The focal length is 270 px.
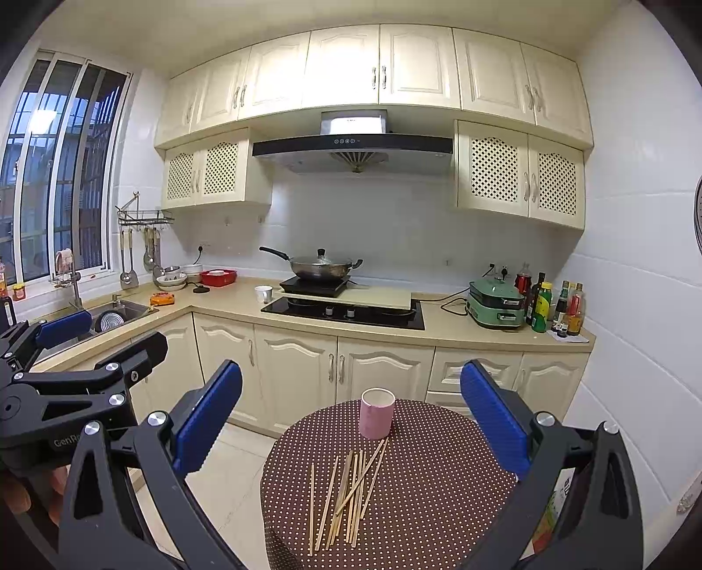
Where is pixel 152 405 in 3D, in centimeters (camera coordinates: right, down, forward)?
(-93.4, 56.6, 93.5)

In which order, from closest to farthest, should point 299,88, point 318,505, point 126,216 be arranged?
point 318,505 → point 299,88 → point 126,216

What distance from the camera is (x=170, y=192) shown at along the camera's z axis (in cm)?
145.1

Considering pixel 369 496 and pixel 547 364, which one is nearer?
pixel 369 496

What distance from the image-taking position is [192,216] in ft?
5.850

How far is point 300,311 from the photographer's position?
1266 mm

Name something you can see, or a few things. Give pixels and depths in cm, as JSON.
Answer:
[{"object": "lidded wok", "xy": [323, 265], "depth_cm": 126.8}, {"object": "green appliance", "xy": [496, 303], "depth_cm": 107.4}, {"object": "small round worktop", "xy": [439, 491], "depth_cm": 41.5}, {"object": "tiled floor", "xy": [237, 496], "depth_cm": 90.2}, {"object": "upright pink cup", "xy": [376, 413], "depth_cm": 56.9}]

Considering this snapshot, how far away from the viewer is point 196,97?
1.164 metres

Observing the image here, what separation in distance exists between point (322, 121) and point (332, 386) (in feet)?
4.107

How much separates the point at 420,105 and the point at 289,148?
0.612 meters

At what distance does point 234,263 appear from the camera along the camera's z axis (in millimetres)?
1795

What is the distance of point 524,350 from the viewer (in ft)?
3.129

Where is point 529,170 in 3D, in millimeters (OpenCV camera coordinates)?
(882, -568, 1016)

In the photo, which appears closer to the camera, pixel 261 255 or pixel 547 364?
pixel 547 364

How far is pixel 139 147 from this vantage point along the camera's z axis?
117.4 cm

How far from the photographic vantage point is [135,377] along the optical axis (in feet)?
0.329

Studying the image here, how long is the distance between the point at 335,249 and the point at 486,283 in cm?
89.5

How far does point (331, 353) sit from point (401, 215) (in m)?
0.883
